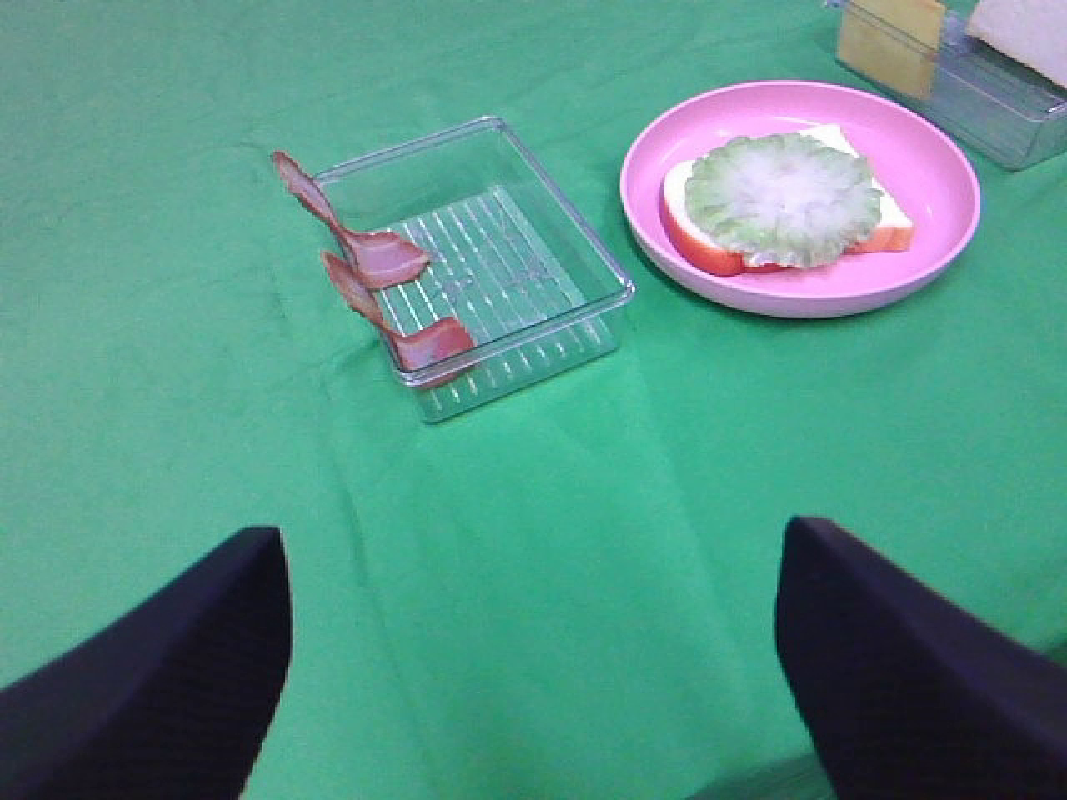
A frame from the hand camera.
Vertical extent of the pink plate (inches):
1.2
